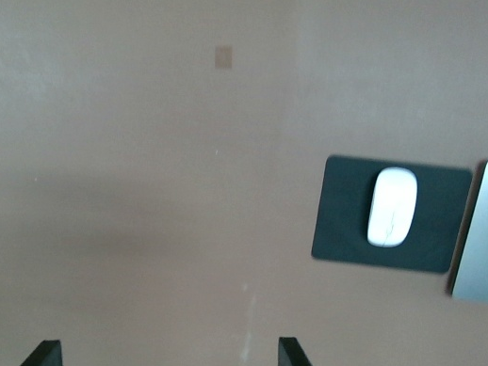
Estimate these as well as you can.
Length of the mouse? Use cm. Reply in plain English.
About 11.6 cm, I think.
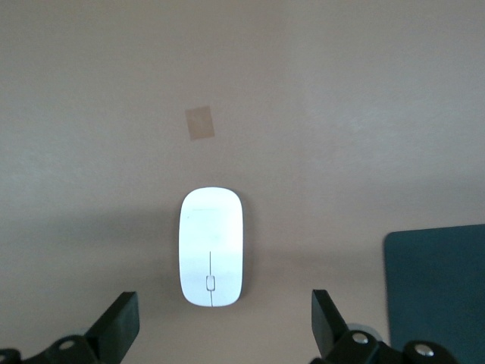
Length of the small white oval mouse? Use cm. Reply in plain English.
About 11.1 cm, I think.
